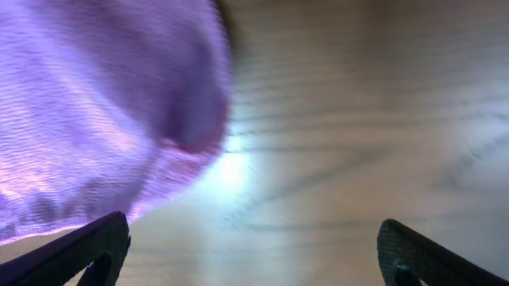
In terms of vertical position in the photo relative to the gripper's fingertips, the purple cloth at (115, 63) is further up.
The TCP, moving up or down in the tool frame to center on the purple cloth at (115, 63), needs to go 2 in up.
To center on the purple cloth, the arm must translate left.
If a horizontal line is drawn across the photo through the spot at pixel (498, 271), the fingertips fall above it.
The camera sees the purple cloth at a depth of 4 in.
